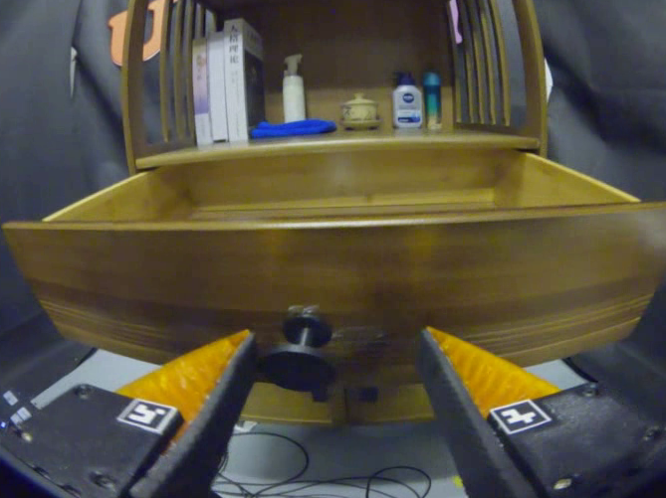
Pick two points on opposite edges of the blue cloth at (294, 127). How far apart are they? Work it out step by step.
Actual size ≈ 15.5 cm
Endpoints: (250, 130), (335, 125)
Apparent size = sqrt((335 - 250)^2 + (130 - 125)^2) = 85 px
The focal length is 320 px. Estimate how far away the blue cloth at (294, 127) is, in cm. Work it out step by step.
Distance = focal length * actual size / apparent size = 320 * 15.5 / 85 = 58.4 cm
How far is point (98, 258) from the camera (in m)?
0.159
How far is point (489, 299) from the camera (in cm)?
15.8
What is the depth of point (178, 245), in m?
0.151
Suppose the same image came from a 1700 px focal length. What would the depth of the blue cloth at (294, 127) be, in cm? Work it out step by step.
Distance = focal length * actual size / apparent size = 1700 * 15.5 / 85 = 310.0 cm
